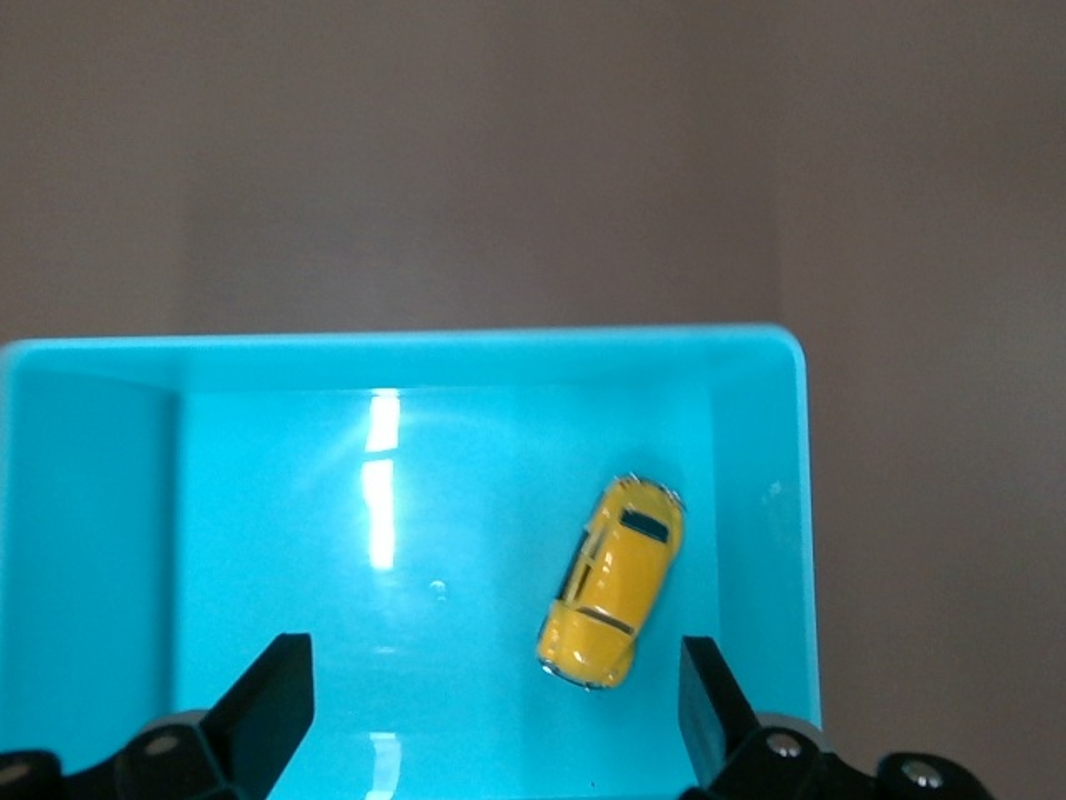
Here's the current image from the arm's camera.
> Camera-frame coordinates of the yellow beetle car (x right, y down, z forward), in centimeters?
(4.2, 6.7, 30.3)
